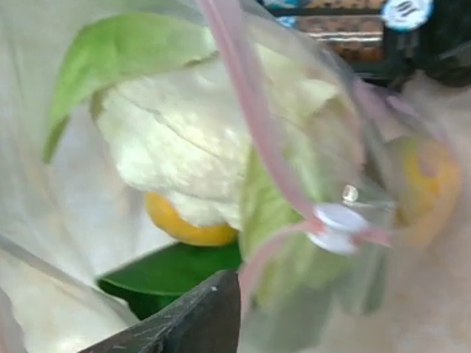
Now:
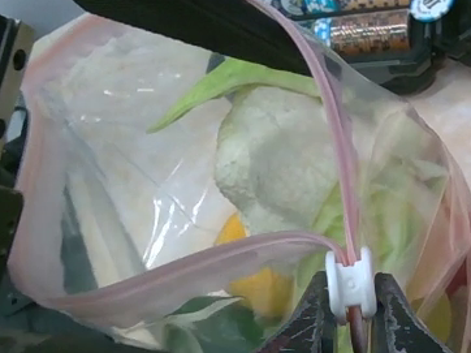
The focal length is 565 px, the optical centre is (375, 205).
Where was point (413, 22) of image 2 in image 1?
[386, 31]
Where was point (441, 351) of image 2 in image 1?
on the gripper
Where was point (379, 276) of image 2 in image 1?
moved
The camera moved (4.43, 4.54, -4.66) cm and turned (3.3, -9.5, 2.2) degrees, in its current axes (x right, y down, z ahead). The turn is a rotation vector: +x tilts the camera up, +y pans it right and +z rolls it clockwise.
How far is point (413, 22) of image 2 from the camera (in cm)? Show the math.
In image 1: (386, 31)
Lens distortion: small
Corrected for the turn = (386, 31) rotated by (-3.3, 9.5, -2.2) degrees = (474, 62)
Shift in x = 474 - 413 = 61 px
Pixels from centre = 474 - 375 = 99 px
Depth = (focal length * move right - pixels from centre * move ahead) / shift = (565 * 4.43 - 99 * (-4.66)) / 61 = (2502.95 - (-461.34)) / 61 = 2964.29 / 61 = 48.6 cm
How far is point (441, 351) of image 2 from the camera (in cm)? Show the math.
In image 1: it moves with the camera, so can't triangulate
Estimated depth ~ 9.3 cm
